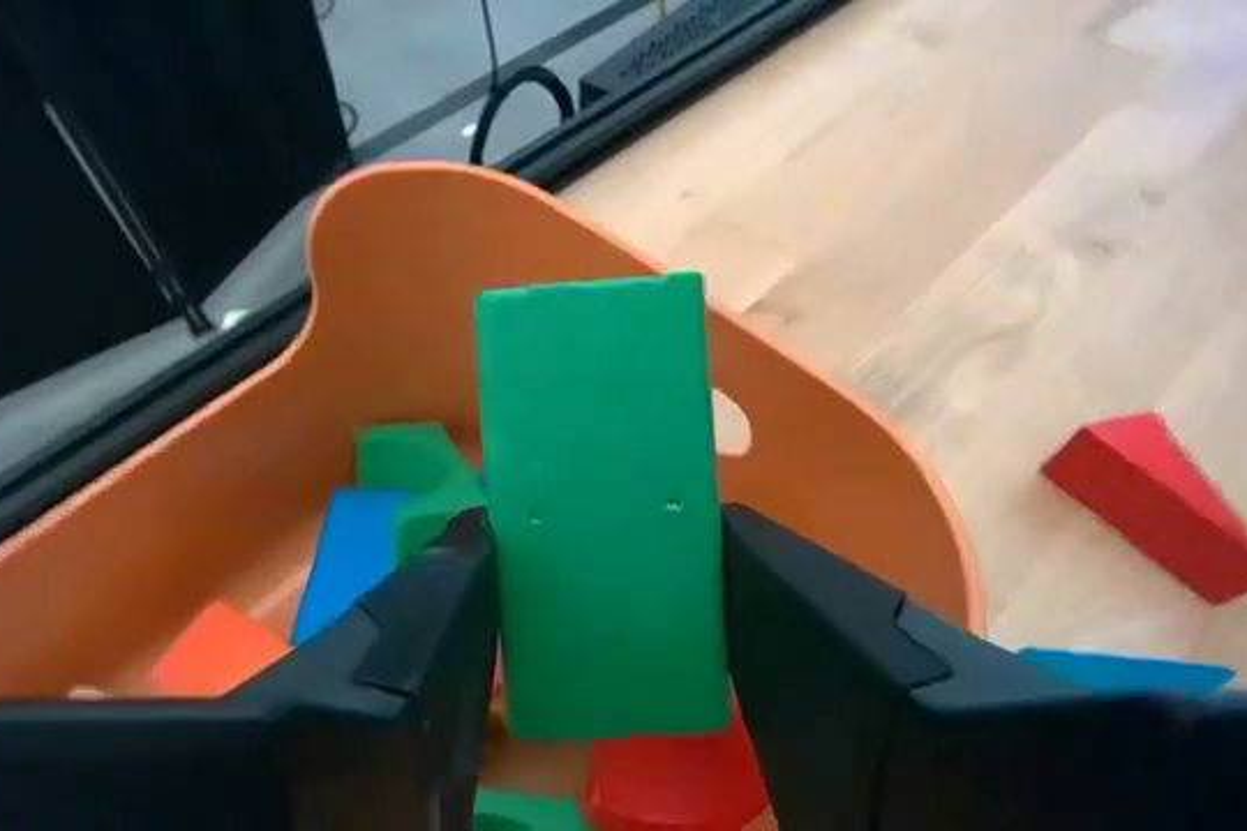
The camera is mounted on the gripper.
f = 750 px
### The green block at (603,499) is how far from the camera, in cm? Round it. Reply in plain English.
From the viewpoint of this photo, the green block at (603,499) is 10 centimeters away.

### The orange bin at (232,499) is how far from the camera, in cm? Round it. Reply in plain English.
From the viewpoint of this photo, the orange bin at (232,499) is 23 centimeters away.

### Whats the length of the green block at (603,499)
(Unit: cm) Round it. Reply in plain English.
At its longest, the green block at (603,499) measures roughly 6 centimeters.

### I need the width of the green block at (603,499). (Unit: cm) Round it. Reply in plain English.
From the image, the width of the green block at (603,499) is estimated at 3 centimeters.

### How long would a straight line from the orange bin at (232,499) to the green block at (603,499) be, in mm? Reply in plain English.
The real-world distance between the orange bin at (232,499) and the green block at (603,499) is approximately 170 millimeters.

